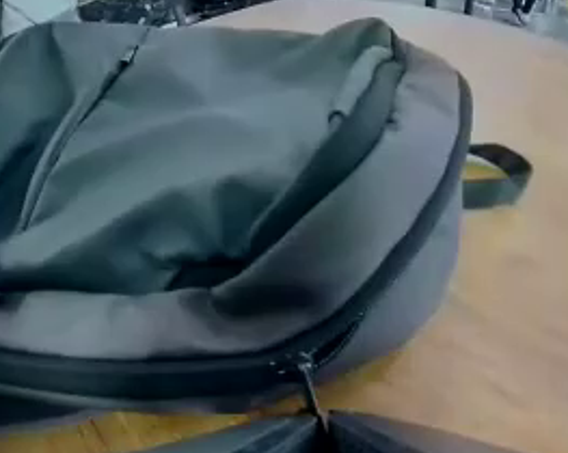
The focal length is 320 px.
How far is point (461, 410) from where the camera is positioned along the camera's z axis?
12.6cm

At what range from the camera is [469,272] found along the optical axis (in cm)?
17.3

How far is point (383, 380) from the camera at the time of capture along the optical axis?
14.3cm

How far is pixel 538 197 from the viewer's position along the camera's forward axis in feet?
0.671

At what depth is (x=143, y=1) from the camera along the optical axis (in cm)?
136.2

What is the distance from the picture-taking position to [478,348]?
0.141 metres

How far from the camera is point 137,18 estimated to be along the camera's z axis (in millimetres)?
1392

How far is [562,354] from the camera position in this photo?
12.6 cm
